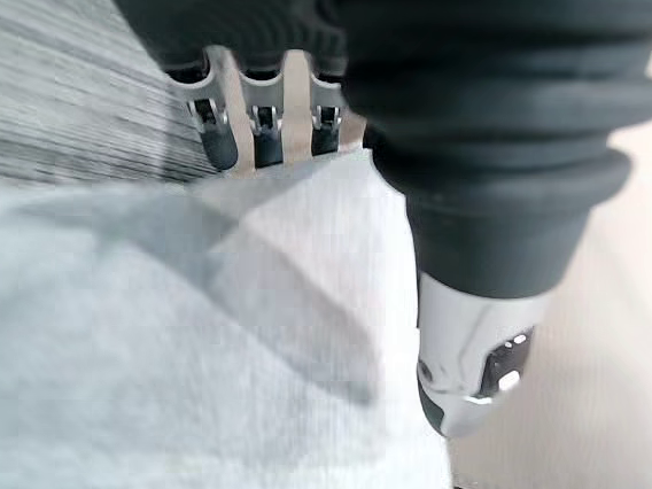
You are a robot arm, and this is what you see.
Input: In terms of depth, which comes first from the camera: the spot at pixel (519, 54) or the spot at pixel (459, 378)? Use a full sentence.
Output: For the spot at pixel (519, 54) versus the spot at pixel (459, 378), closer to the camera is the spot at pixel (519, 54).
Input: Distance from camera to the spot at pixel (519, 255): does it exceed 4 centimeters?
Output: Yep.
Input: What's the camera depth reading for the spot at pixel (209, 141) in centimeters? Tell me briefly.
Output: The spot at pixel (209, 141) sits 14.8 centimeters from the camera.
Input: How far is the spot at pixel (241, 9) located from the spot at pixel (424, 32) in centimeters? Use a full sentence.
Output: The distance separating the spot at pixel (241, 9) and the spot at pixel (424, 32) is roughly 3.9 centimeters.
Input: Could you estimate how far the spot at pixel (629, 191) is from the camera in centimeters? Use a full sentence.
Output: The z-distance from the camera to the spot at pixel (629, 191) is 14.9 centimeters.
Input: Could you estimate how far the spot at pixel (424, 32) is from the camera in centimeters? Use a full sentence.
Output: In camera coordinates, the spot at pixel (424, 32) has a depth of 5.2 centimeters.
